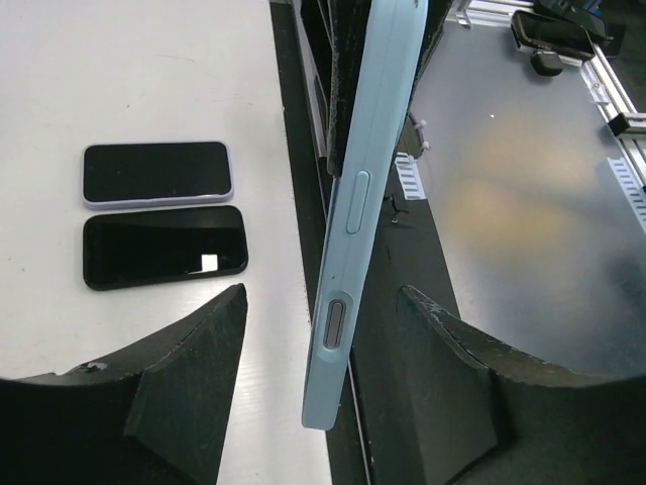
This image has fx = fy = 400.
Estimate the distance between the camera and the spot at [501, 194].
(A) 2.224 metres (B) 0.533 metres (C) 1.088 metres
B
Camera-wise, the spot at [555, 290] or the spot at [143, 306], which is closer?
(A) the spot at [143, 306] (B) the spot at [555, 290]
A
camera to the spot at [176, 165] distance pls
(A) 0.198 metres (B) 0.092 metres (C) 0.427 metres
C
I want the one farther from the camera, the spot at [69, 335] or the spot at [550, 261].
(A) the spot at [69, 335] (B) the spot at [550, 261]
B
At what distance from the camera does the spot at [582, 273] appear?
(A) 0.253 metres (B) 1.020 metres (C) 0.508 metres
C
So how far is the spot at [501, 194] from the spot at [69, 335]?
(A) 0.521 metres (B) 0.262 metres
A
